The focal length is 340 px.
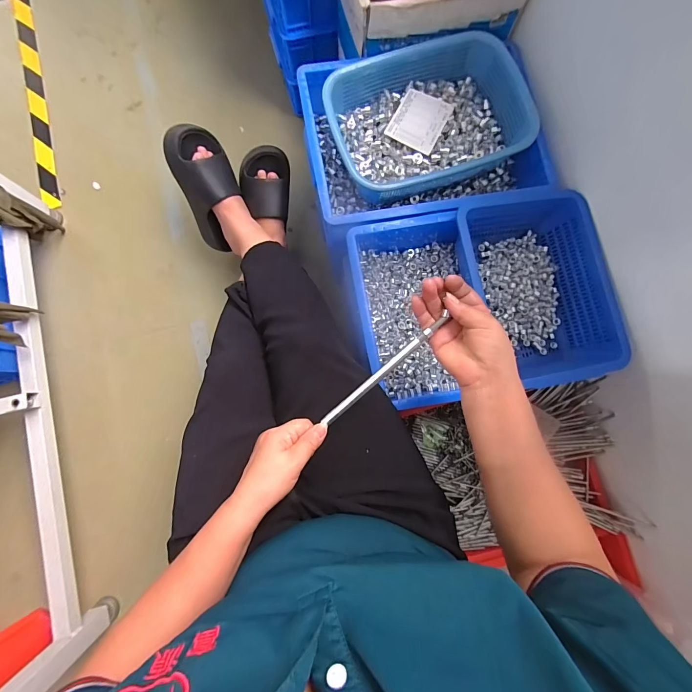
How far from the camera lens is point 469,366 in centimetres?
37.5

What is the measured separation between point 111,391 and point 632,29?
1238 millimetres

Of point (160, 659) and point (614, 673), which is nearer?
point (614, 673)

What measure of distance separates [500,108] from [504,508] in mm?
686

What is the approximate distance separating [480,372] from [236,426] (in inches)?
12.96

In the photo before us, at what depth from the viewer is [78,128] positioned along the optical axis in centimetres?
89.7

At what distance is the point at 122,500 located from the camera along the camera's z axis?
80.4 cm

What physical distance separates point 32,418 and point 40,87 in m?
0.89

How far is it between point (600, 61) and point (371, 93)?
1.252 feet

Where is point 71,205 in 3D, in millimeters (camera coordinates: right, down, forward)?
(-710, -365, 872)

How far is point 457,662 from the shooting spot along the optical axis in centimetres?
18.0

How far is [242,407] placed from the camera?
482 millimetres

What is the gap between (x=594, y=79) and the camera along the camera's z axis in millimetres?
573

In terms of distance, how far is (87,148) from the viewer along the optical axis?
0.90 metres

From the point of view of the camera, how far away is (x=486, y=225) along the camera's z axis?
607 mm

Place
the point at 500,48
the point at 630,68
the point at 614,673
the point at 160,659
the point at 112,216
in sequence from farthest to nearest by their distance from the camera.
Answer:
the point at 112,216, the point at 500,48, the point at 630,68, the point at 160,659, the point at 614,673

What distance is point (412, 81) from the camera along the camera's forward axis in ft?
2.10

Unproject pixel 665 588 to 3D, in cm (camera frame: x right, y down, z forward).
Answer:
(56.3, 42.7, 59.3)

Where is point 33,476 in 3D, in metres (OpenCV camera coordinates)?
(-0.600, 0.252, 0.648)

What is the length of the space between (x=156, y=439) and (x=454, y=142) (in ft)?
3.11

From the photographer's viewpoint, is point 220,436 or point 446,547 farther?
point 220,436

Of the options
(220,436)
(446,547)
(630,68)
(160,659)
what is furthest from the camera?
(630,68)
